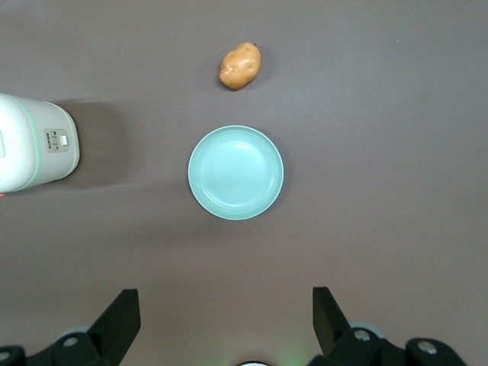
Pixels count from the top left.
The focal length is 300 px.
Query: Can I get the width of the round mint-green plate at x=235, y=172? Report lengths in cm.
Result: Looks like 19.9 centimetres.
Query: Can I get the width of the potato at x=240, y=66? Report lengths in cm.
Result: Looks like 9.2 centimetres.
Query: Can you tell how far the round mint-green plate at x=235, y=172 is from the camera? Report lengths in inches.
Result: Approximately 24.4 inches.
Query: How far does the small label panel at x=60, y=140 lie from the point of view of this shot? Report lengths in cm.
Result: That's 54.3 centimetres.
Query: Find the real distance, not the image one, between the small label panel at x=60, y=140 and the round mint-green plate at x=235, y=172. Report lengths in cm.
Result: Looks like 33.7 centimetres.
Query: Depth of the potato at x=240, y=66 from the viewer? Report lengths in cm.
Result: I'd estimate 54.7 centimetres.
